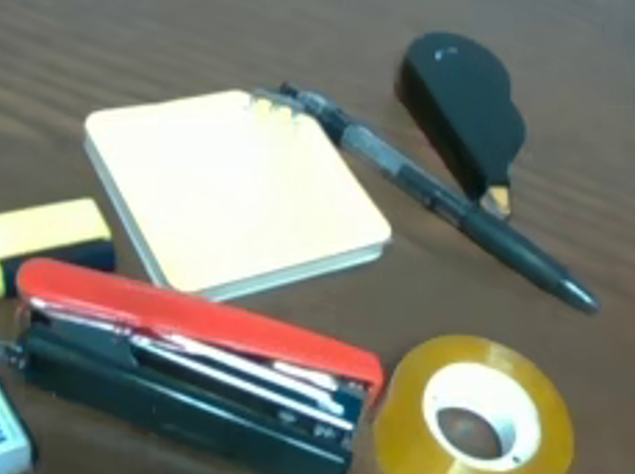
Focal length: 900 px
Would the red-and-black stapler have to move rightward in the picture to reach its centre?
yes
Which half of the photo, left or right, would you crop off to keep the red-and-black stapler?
right
